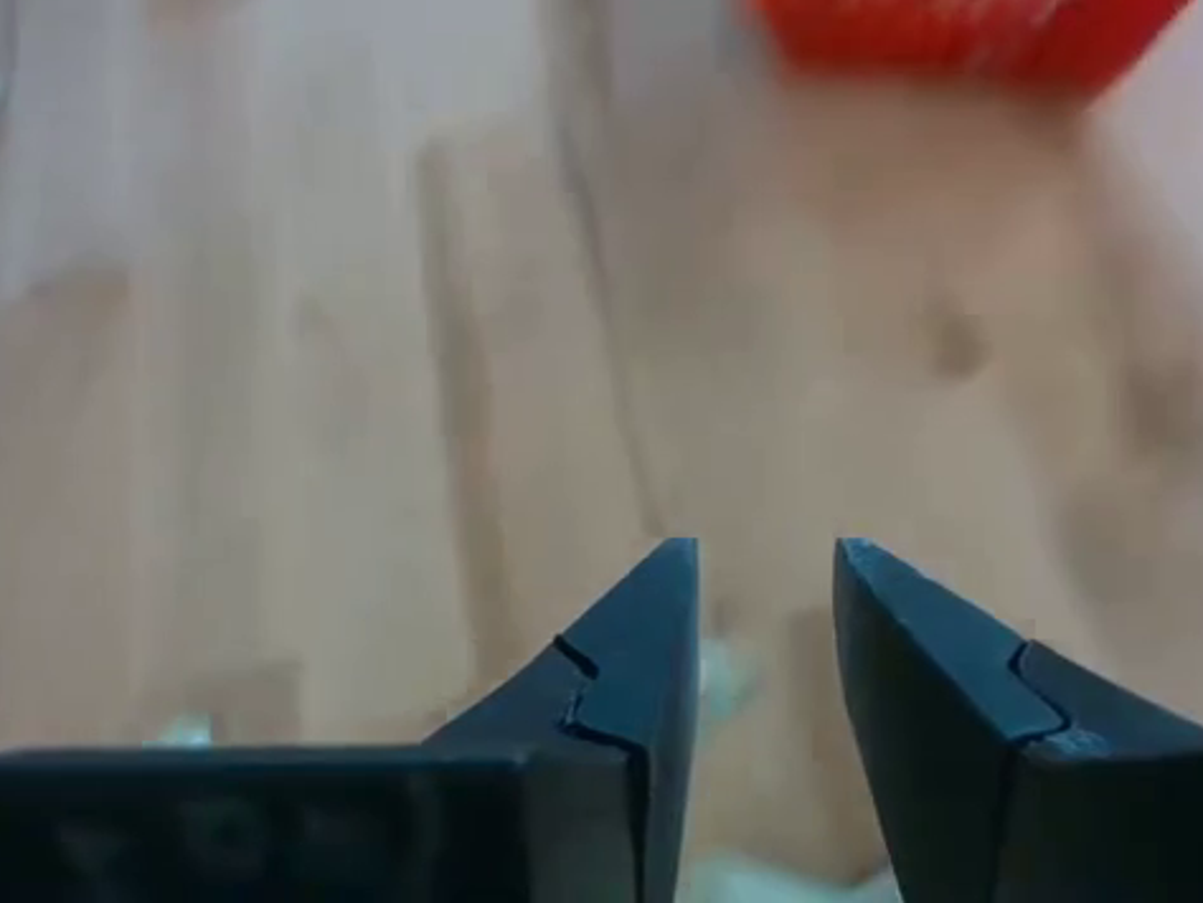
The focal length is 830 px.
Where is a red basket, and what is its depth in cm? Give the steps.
Pixel: (1041, 39)
Opposite edges: (777, 41), (1150, 41)
Size in pixels = 1150 - 777 = 373 px
True size: about 9.0 cm
Distance from the camera = focal length * true size / size in pixels = 830 * 9.0 / 373 = 20.0 cm
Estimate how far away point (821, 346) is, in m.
0.200
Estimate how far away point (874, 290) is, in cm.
20.3
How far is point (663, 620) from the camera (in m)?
0.079
